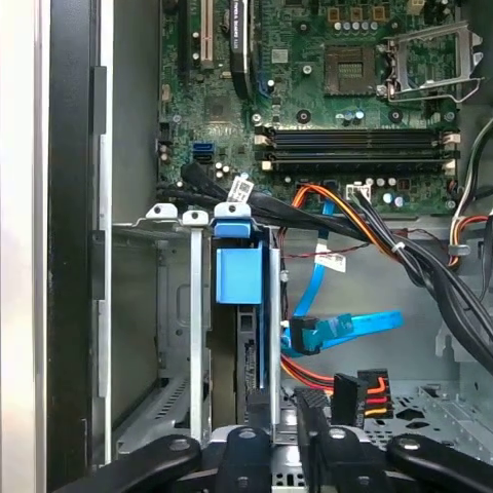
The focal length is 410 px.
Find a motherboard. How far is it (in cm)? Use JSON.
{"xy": [279, 89], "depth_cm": 33.6}
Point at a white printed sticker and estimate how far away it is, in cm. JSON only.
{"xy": [241, 187], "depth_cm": 26.2}
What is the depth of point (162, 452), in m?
0.102
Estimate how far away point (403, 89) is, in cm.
32.4
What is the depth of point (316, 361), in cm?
34.9
